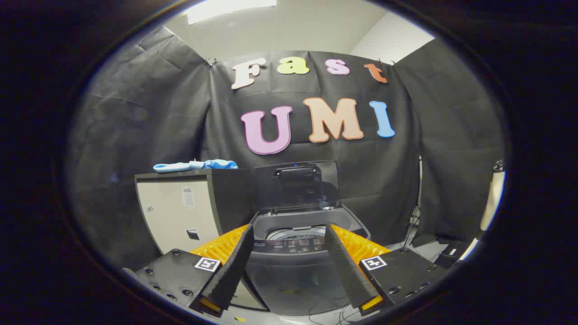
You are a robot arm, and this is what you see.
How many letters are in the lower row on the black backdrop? There are three letters in the lower row.
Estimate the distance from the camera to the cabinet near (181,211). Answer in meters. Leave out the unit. 0.277
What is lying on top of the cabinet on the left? A blue and white item, possibly folded fabric, is lying on top of the cabinet.
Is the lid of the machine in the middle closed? No, it's open.
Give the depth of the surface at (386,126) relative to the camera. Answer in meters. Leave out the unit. 0.764
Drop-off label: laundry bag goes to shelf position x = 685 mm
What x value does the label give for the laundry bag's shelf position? The label gives an x value of 685 mm.
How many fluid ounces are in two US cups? Two US cups hold 16 US fluid ounces.
